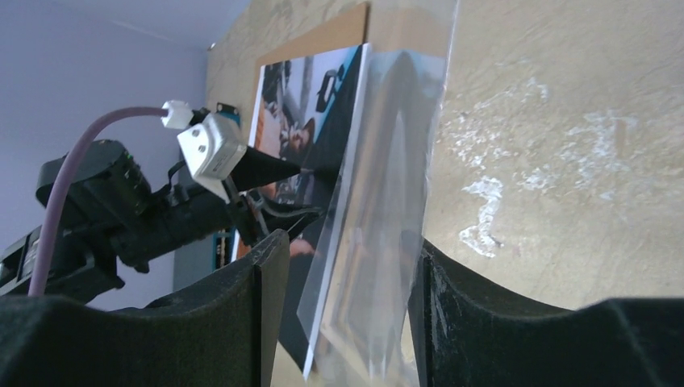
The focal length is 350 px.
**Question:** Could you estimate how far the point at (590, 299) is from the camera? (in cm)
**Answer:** 20.6 cm

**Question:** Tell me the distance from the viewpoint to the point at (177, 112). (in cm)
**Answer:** 27.6 cm

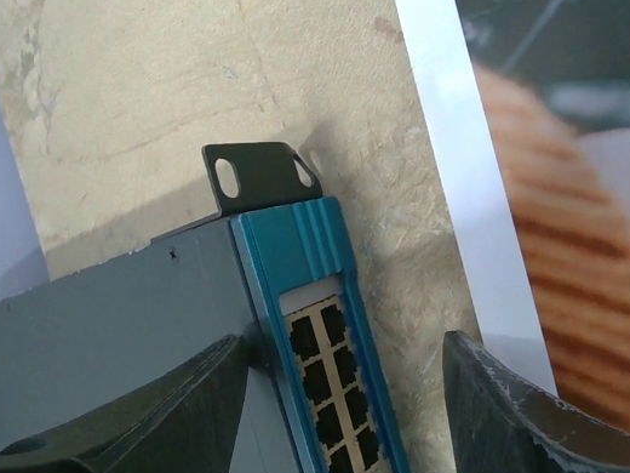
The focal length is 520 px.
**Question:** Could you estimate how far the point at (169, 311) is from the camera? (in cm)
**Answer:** 17.6 cm

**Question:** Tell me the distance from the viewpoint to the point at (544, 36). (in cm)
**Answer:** 11.9 cm

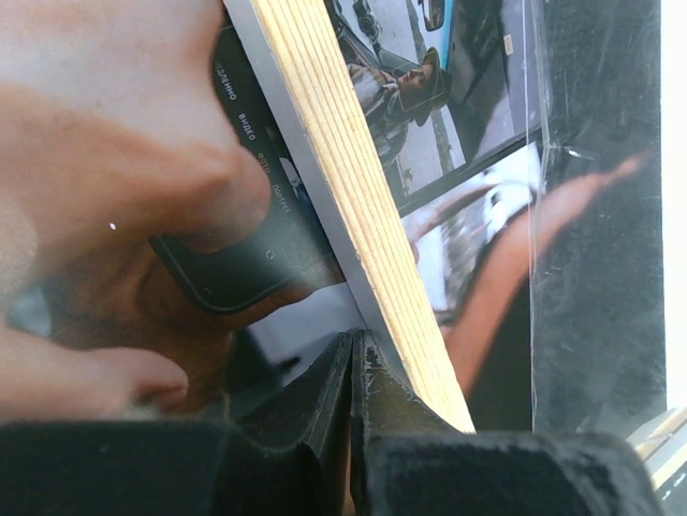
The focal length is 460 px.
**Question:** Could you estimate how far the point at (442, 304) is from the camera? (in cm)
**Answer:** 16.4 cm

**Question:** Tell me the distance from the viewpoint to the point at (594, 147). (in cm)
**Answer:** 17.1 cm

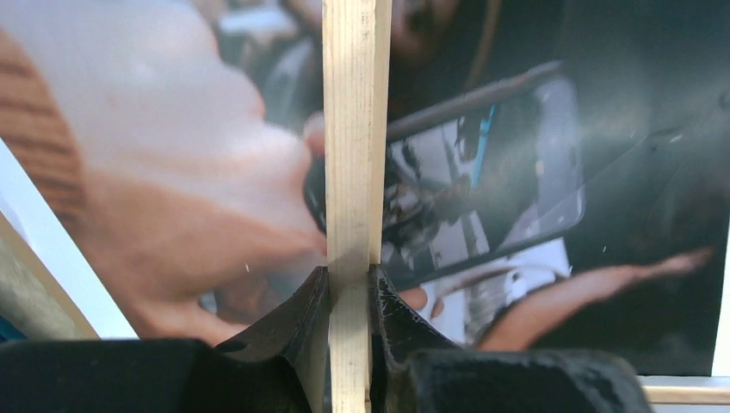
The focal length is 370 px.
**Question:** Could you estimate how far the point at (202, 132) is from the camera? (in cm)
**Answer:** 13.9 cm

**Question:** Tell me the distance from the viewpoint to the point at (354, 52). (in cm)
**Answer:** 11.5 cm

